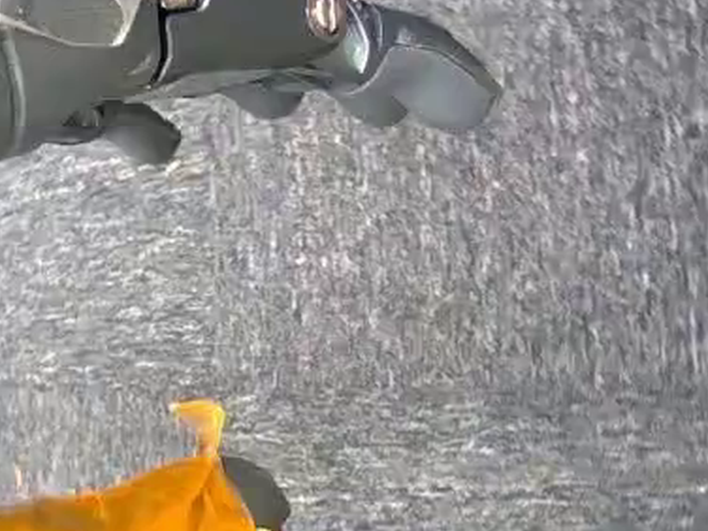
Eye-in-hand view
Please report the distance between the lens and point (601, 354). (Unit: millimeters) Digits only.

585

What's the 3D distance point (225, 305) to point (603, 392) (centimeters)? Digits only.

34.7

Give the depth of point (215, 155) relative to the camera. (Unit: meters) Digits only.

0.764

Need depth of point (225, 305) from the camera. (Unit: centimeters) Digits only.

75.3

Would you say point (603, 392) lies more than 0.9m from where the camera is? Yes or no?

no

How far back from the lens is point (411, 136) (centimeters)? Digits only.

66.3

